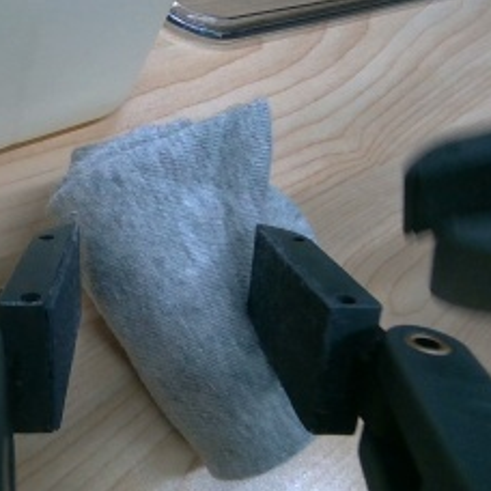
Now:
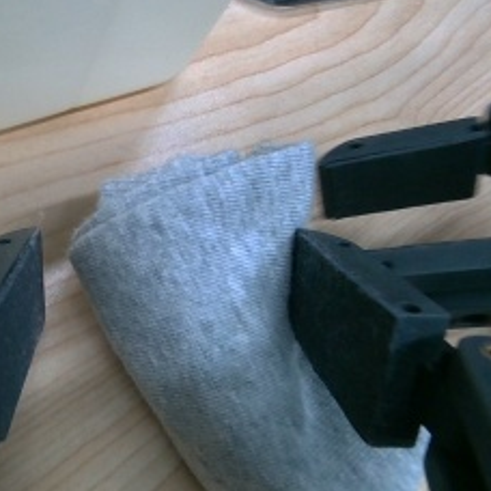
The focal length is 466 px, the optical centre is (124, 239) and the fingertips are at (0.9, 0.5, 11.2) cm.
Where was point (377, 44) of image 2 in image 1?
[322, 69]
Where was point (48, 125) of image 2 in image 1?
out of view
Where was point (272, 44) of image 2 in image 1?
[216, 74]
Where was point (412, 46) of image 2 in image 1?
[357, 69]
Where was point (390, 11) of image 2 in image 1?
[334, 39]
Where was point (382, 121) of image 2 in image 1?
[327, 141]
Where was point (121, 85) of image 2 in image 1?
[60, 119]
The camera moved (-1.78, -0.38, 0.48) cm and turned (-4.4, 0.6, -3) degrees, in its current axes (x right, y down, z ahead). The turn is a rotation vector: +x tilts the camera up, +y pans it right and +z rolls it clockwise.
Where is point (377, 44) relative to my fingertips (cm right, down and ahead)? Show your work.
Same point in image 1: (322, 69)
Lens distortion: small
With the camera's turn undone = (322, 69) rotated by (4.4, -0.6, 3) degrees = (332, 39)
Parallax in x = 332 - 377 = -45 px
Pixels from centre = 332 - 124 = 208 px
Depth = (focal length · move right - pixels from centre · move ahead) / parallax = (466 · (-1.78) - 208 · 0.48) / (-45) = (-829.48 - 99.84) / (-45) = -929.32 / (-45) = 20.7 cm
Right of the camera = (x - centre x) · depth / focal length = (377 - 124) · 20.7 / 466 = 11.2 cm
Down from the camera = (y - centre y) · depth / focal length = (44 - 239) · 20.7 / 466 = -8.7 cm
Offset = (right, down, depth) - fingertips = (11.2, -8.7, 20.7) - (0.9, 0.5, 11.2) = (10.3, -9.2, 9.5) cm
If I closed now, would that point be between the fingertips? no
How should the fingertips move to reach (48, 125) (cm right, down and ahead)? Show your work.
Same point in image 1: out of view, so can't triangulate
Depth by eye ≈ 13.1 cm
Right of the camera = (x - centre x) · depth / focal length = (48 - 124) · 13.1 / 466 = -2.1 cm
Down from the camera = (y - centre y) · depth / focal length = (125 - 239) · 13.1 / 466 = -3.2 cm
Offset = (right, down, depth) - fingertips = (-2.1, -3.2, 13.1) - (0.9, 0.5, 11.2) = (-3.0, -3.7, 1.9) cm
If I closed now, would that point be between the fingertips? no
